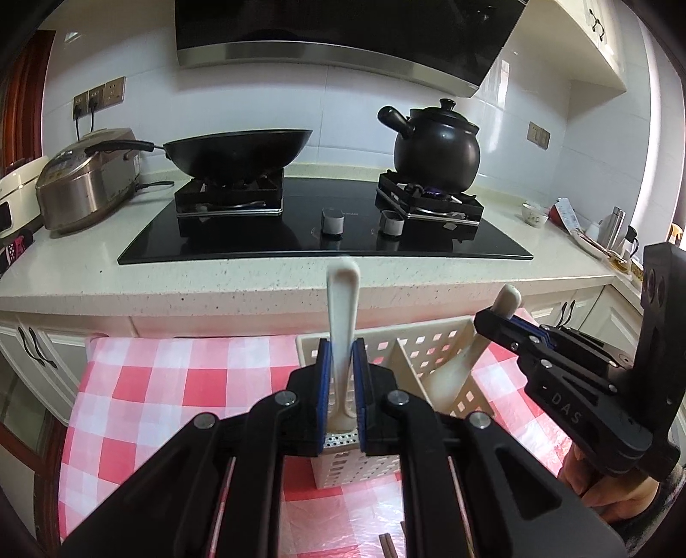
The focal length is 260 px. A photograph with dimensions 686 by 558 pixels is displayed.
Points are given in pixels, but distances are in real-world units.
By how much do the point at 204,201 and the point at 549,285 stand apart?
0.716 meters

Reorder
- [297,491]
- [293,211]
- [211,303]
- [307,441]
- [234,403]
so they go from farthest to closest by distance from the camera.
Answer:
[293,211] > [211,303] > [234,403] > [297,491] > [307,441]

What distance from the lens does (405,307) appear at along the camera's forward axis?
379 millimetres

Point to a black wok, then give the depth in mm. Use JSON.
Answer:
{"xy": [240, 150], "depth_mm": 374}

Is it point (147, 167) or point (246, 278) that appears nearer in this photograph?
point (246, 278)

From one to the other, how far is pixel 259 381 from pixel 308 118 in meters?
0.735

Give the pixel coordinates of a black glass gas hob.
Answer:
[299, 240]

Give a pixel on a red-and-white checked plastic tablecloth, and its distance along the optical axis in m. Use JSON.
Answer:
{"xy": [171, 386], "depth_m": 0.263}

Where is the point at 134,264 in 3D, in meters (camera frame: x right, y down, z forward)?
(-0.306, -0.026, 0.301)

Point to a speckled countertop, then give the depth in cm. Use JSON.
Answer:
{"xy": [257, 274], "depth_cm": 31.7}

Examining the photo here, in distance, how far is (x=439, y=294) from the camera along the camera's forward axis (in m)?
0.362

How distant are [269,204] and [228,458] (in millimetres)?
467

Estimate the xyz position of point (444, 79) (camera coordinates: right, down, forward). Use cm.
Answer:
(31.5, -62.4, 59.3)

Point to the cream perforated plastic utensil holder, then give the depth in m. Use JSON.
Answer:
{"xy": [422, 343], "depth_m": 0.208}

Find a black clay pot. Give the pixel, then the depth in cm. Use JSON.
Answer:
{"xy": [437, 145], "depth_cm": 47.8}

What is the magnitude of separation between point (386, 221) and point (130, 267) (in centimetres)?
40.8

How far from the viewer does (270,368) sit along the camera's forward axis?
0.317 metres

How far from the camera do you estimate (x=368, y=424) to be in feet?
0.223

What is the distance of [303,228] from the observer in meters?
0.432

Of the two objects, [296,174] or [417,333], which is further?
[296,174]

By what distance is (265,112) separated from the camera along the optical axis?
650mm

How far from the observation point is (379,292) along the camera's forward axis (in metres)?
0.333

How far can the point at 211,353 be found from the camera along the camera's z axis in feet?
1.050
